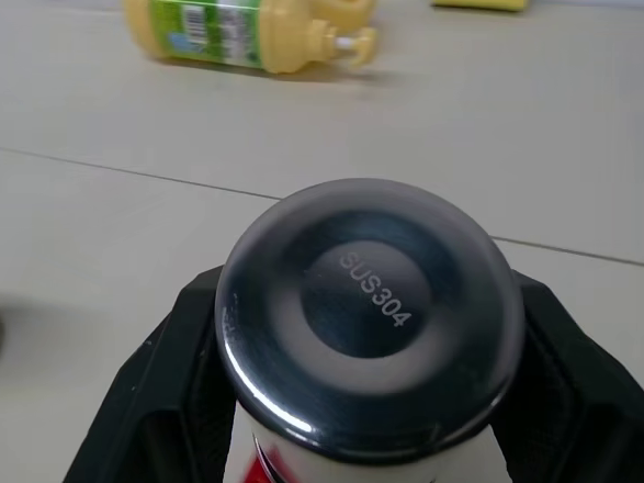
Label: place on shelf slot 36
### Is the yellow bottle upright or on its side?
The yellow bottle is lying on its side.

### distance from camera to point (324,332)? Tell me briefly.
6 cm.

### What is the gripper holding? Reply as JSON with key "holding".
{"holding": "round object with a shiny metal end"}

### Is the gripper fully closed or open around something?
Open around an object

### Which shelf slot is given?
Slot 36

